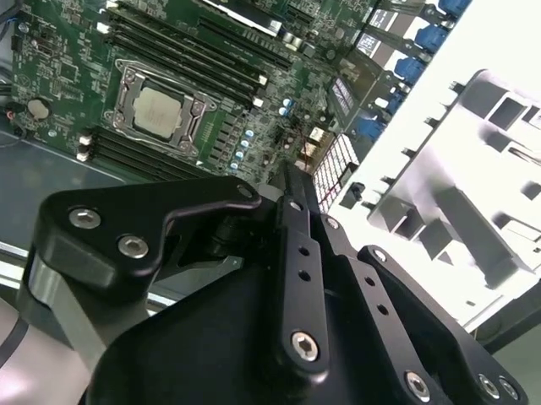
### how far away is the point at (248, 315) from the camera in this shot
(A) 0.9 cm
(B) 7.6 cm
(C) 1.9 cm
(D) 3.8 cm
(B) 7.6 cm

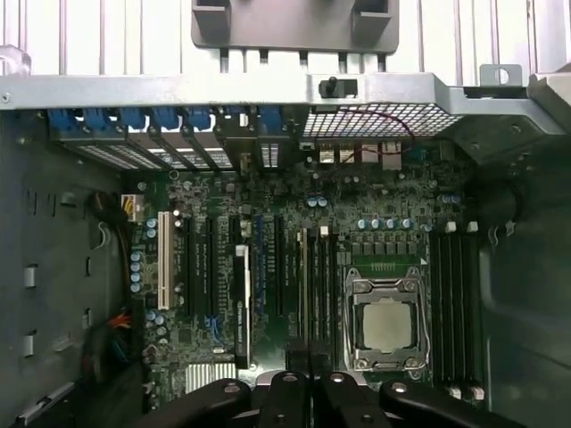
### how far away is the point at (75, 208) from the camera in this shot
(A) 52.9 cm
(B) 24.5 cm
(B) 24.5 cm

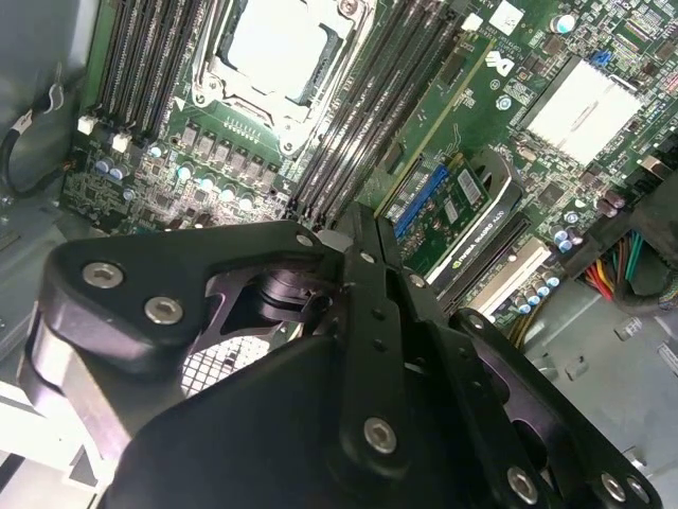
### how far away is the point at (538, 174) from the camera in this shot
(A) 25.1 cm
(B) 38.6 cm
(A) 25.1 cm

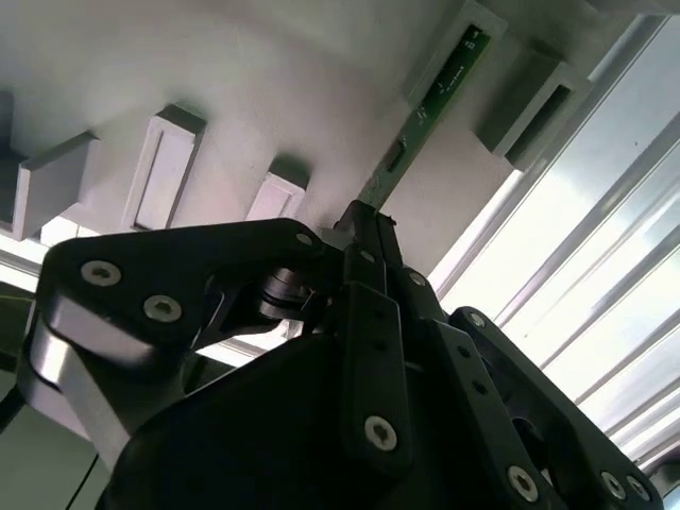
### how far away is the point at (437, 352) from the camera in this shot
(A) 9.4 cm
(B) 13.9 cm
(A) 9.4 cm

